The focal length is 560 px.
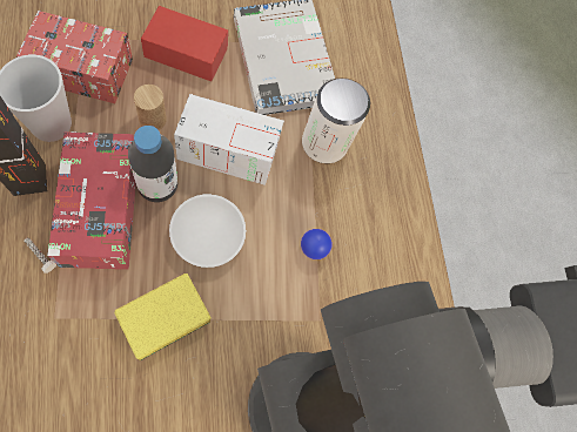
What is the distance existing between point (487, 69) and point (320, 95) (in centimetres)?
145.2

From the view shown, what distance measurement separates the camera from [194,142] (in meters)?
0.71

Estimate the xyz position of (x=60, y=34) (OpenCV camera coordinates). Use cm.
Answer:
(-31.2, -25.0, 73.9)

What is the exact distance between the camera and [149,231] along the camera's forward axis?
734 millimetres

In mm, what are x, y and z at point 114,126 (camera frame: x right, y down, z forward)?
(-247, -128, 776)

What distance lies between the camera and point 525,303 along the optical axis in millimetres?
524

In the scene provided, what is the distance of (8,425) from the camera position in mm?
636

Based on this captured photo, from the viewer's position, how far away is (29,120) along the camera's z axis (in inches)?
26.68

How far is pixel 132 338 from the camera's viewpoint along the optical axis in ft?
2.17

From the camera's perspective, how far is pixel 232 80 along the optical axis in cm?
82.4

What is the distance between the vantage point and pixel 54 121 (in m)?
0.70

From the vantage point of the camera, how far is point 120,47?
29.33 inches

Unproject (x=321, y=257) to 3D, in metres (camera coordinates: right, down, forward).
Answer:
(0.040, 0.053, 0.731)
